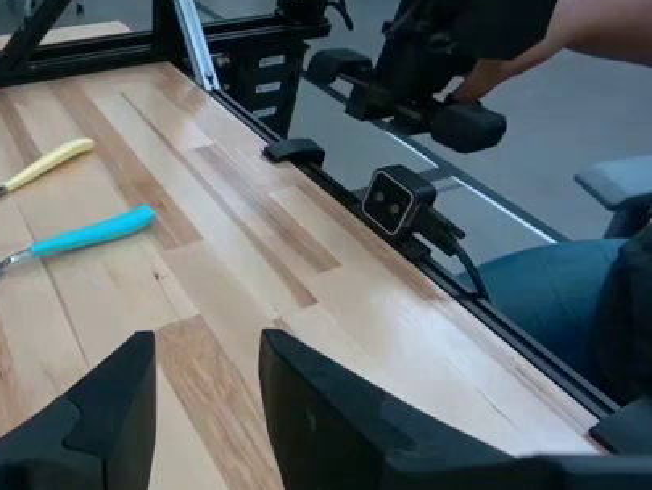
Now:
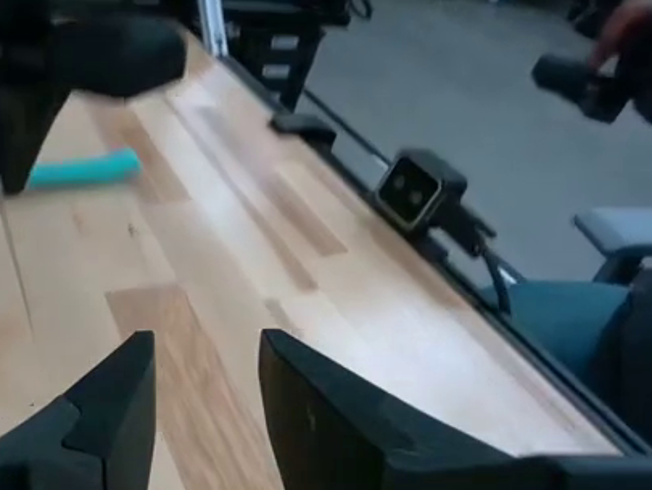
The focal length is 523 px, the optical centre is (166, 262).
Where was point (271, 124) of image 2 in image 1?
[264, 154]
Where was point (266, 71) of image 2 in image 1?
[259, 90]
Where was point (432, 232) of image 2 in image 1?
[412, 237]
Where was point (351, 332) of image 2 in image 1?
[348, 337]
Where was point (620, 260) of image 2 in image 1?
[629, 211]
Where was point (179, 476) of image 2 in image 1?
[219, 472]
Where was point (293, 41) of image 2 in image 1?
[280, 59]
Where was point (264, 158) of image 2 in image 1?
[261, 188]
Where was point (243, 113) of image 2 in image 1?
[239, 146]
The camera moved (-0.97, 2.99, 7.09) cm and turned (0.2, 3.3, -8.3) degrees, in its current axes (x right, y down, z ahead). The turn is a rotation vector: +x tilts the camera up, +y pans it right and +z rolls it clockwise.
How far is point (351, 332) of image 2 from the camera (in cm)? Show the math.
Match in image 1: (348, 337)
Lens distortion: small
Corrected for the turn = (348, 337) rotated by (-0.2, -3.3, 8.3) degrees = (303, 360)
Parallax in x = 303 - 351 = -48 px
Pixels from centre = 303 - 166 = 137 px
Depth = (focal length * move right - pixels from centre * move ahead) / parallax = (523 * (-0.97) - 137 * 7.09) / (-48) = (-507.31 - 971.33) / (-48) = -1478.64 / (-48) = 30.8 cm
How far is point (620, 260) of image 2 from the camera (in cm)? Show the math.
Match in image 1: (629, 211)
Lens distortion: too large to triangulate
Estimated depth ≈ 84.1 cm
